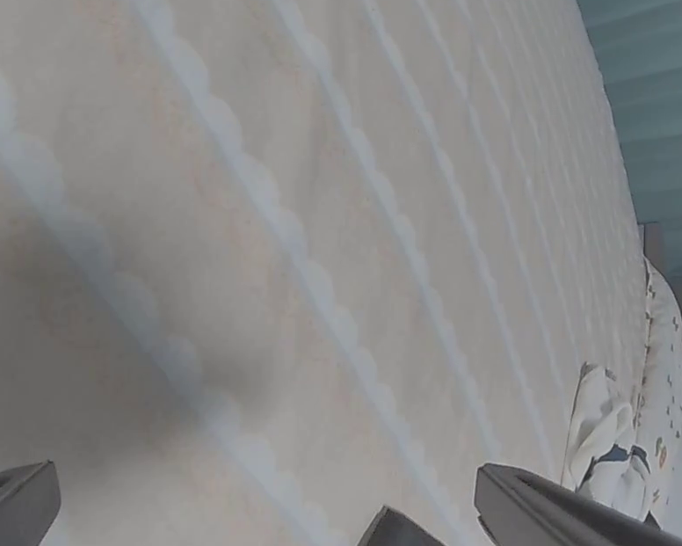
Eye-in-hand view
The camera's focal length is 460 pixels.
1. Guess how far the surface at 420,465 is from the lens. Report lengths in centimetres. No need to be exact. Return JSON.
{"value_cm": 28}
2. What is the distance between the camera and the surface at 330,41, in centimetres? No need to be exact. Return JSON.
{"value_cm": 23}
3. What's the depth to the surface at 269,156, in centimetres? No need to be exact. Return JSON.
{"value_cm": 20}
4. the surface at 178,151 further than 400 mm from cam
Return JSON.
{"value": false}
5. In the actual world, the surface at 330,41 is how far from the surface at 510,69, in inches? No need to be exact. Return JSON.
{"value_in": 12}
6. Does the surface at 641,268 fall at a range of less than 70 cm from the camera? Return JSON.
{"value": false}
